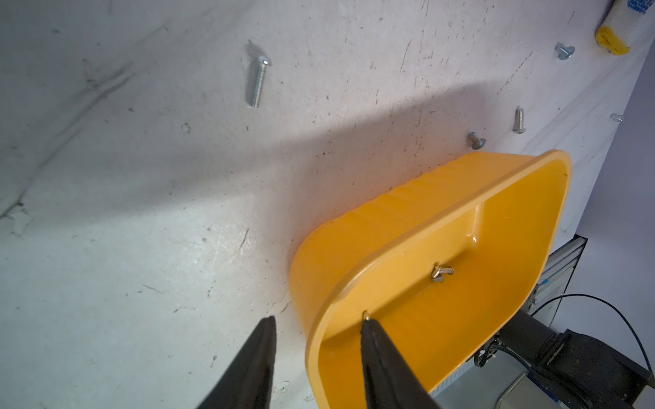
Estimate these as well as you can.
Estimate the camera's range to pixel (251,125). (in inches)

4.9

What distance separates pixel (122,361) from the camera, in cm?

13.5

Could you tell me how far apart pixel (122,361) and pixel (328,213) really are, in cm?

15.0

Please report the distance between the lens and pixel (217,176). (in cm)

12.6

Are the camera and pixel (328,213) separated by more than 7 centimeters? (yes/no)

Yes.

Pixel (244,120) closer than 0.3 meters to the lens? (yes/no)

Yes.

